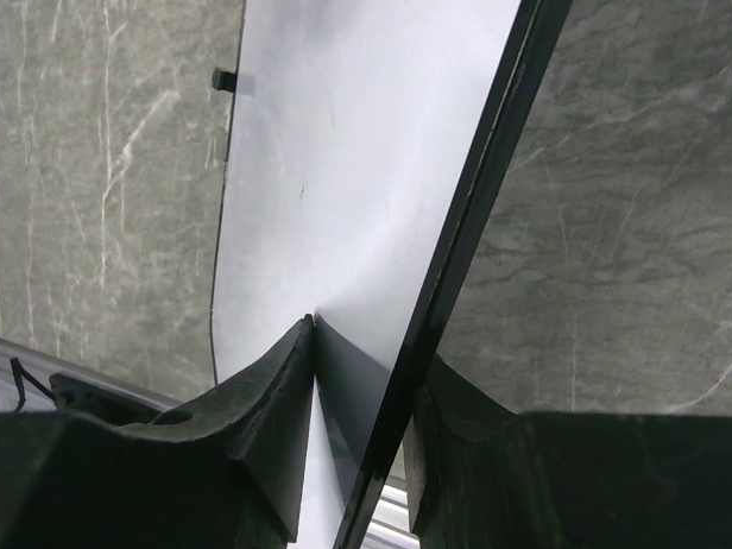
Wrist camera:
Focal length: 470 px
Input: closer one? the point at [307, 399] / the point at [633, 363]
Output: point at [307, 399]
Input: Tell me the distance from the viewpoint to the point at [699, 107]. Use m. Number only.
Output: 0.224
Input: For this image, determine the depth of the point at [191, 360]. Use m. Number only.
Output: 0.478
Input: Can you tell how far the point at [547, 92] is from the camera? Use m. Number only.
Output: 0.254
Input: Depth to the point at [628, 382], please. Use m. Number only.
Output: 0.277
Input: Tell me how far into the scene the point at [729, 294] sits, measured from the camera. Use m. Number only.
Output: 0.240
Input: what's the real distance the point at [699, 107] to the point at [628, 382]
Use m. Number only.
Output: 0.156
